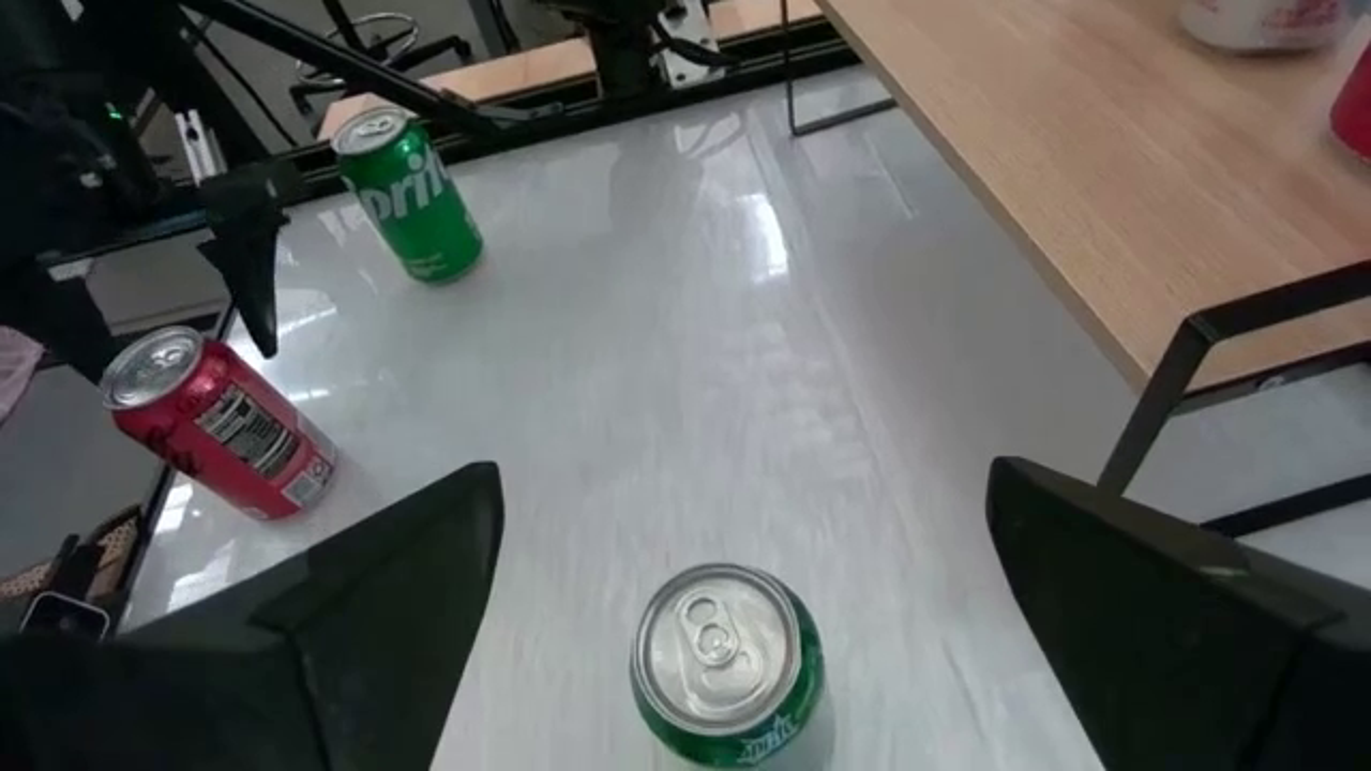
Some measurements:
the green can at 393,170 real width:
6.4 cm
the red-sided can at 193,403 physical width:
6.4 cm
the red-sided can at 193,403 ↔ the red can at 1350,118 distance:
52.5 cm
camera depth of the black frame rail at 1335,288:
19.1 cm
